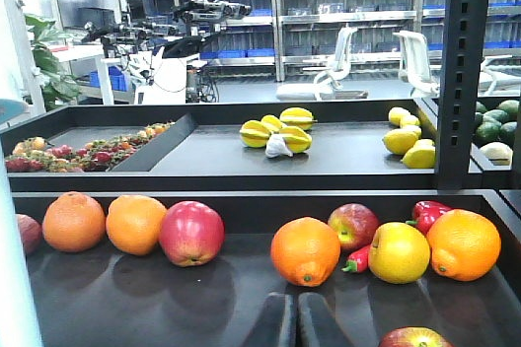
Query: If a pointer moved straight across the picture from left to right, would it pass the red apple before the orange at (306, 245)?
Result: yes
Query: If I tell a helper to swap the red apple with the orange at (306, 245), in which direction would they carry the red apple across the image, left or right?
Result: right
